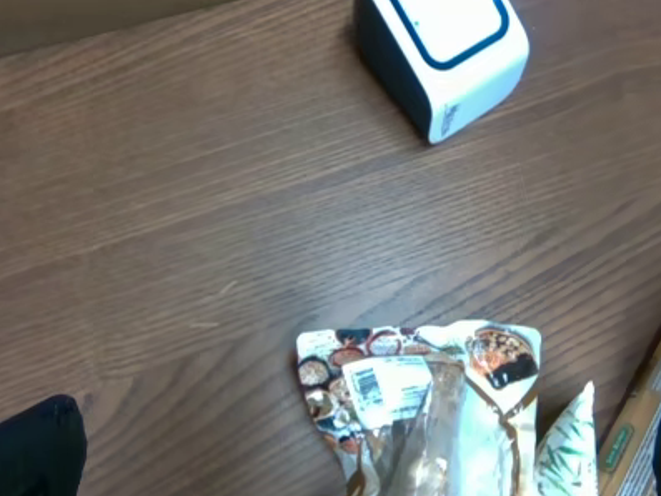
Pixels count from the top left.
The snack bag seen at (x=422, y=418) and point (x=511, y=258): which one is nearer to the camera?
the snack bag seen at (x=422, y=418)
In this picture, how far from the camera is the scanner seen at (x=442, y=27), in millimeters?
344 millimeters
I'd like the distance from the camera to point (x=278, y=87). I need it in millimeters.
410 millimeters
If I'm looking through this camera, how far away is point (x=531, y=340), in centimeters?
32.8 centimeters
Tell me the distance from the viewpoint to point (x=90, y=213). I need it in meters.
0.380 meters
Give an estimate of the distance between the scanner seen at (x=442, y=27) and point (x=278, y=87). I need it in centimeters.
13.1 centimeters
